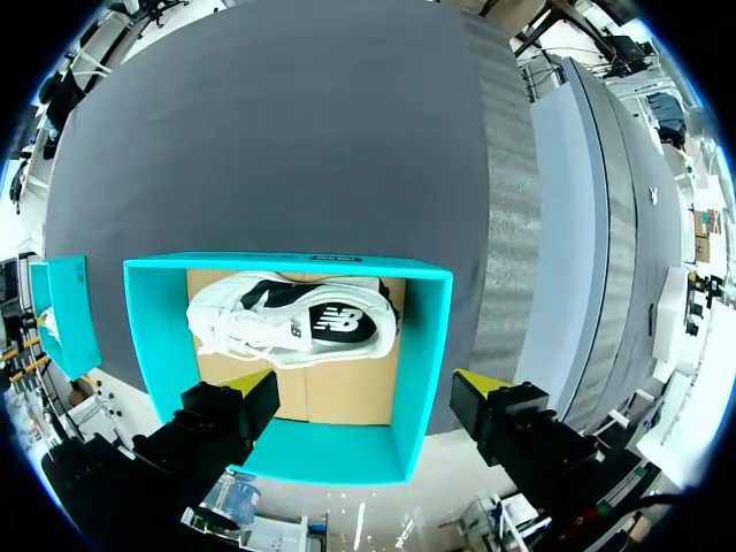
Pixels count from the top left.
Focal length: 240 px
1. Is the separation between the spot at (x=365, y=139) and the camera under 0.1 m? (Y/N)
N
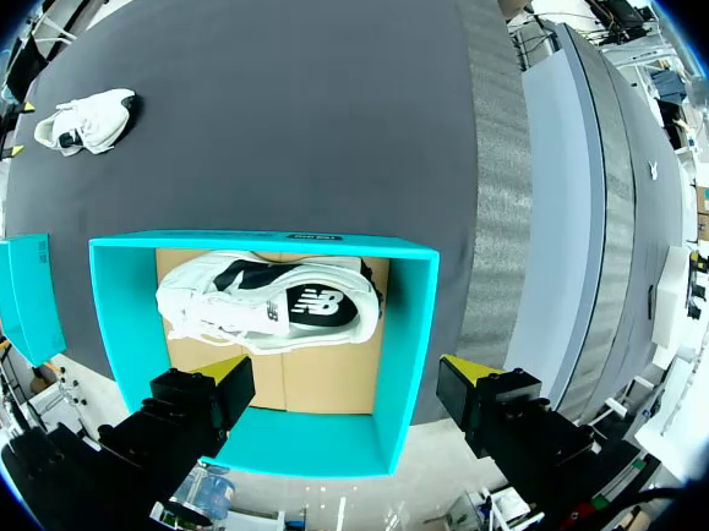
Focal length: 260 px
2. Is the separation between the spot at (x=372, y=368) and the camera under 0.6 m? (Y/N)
Y
